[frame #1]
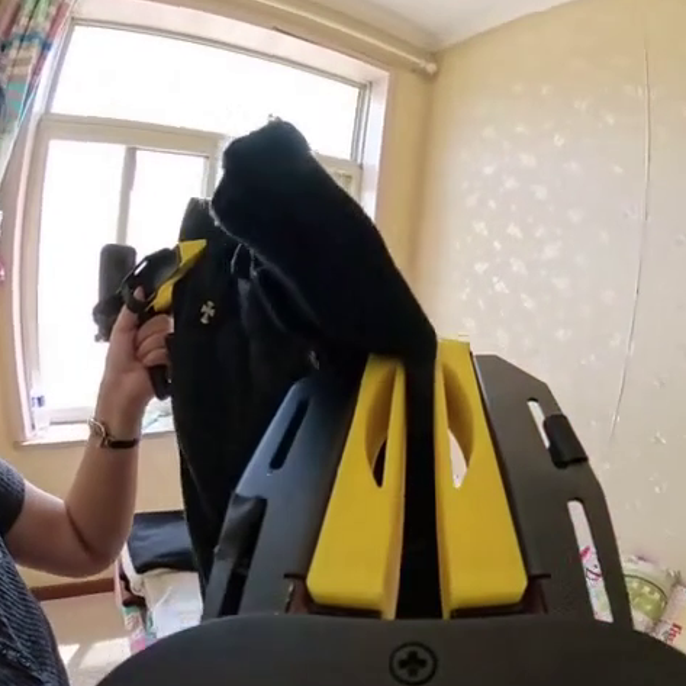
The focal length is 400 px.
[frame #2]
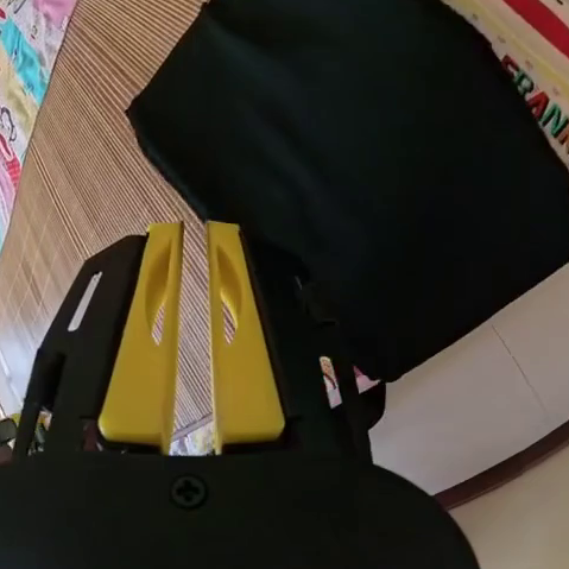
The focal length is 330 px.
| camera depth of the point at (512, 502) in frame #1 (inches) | 3 |
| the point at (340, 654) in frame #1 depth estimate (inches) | 2 |
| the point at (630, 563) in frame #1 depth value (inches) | 47 |
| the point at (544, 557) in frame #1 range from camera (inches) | 2 |
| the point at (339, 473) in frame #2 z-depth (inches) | 2 |
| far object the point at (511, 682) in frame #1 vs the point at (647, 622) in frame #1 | point at (647, 622) in frame #1 |
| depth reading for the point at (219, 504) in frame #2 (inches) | 2 |
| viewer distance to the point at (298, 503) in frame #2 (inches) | 2 |
